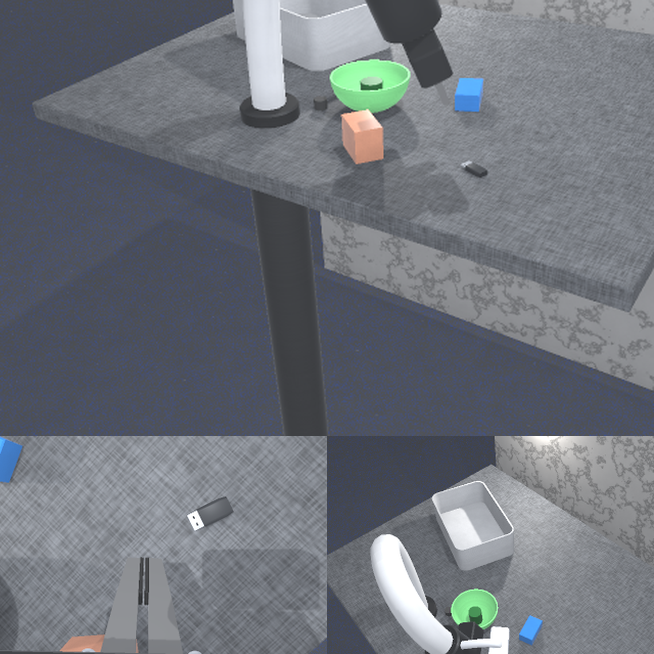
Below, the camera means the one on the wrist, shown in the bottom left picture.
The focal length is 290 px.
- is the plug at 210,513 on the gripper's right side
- yep
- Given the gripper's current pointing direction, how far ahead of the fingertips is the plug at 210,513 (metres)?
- approximately 0.074m
